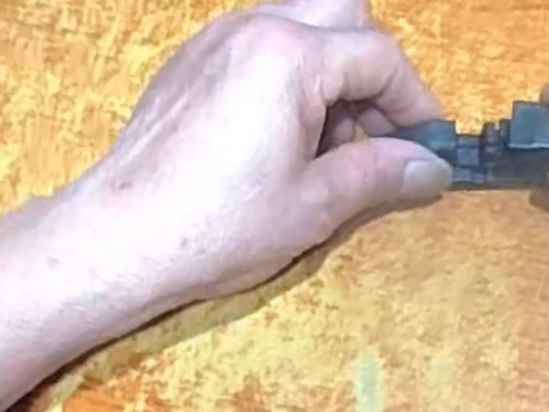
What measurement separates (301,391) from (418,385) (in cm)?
3.8

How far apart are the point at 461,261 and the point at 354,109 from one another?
71 mm

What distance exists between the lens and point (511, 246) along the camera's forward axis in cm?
30.5

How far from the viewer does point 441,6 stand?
37.4 centimetres

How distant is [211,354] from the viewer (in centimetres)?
29.8

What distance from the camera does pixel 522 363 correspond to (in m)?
0.28

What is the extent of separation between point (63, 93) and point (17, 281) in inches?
5.49

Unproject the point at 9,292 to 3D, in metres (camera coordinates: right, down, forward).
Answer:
(-0.071, 0.024, 0.249)

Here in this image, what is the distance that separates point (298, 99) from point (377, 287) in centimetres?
7.6

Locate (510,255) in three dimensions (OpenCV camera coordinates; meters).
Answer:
(0.083, 0.017, 0.303)

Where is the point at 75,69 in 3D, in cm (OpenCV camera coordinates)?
(-8.0, -5.5, 37.9)

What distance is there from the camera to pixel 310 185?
10.86 inches

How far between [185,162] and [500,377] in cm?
12.1

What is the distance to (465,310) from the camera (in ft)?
0.96

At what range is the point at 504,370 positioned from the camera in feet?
0.92

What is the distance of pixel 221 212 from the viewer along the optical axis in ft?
0.85

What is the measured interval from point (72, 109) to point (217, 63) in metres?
0.12

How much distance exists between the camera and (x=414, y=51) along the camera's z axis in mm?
361
